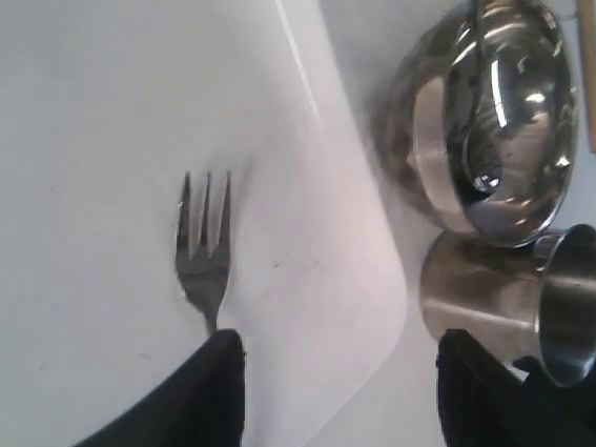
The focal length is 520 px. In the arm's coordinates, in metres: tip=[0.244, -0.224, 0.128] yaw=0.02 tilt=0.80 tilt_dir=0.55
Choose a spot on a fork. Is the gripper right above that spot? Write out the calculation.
Fork: at (205, 254)
Where the gripper would land: (166, 317)
Error right in the image ≈ 0.014 m
Error up in the image ≈ 0.023 m
Image right, in the arm's axes = (cos(yaw), sin(yaw)) = (cos(0.02), sin(0.02)) = (1.000, 0.020)
Image up, in the arm's axes = (-sin(yaw), cos(yaw)) = (-0.020, 1.000)
Move = error right * image right + error up * image up = 0.014 * (1.000, 0.020) + 0.023 * (-0.020, 1.000) = (0.014, 0.023) m
Target = tip + move = (0.244, -0.224) + (0.014, 0.023) = (0.258, -0.201) m
Length of the move = sqrt(0.014^2 + 0.023^2) = 0.027 m
Lined up (within 0.02 m)? 0.027 >= 0.02, so no
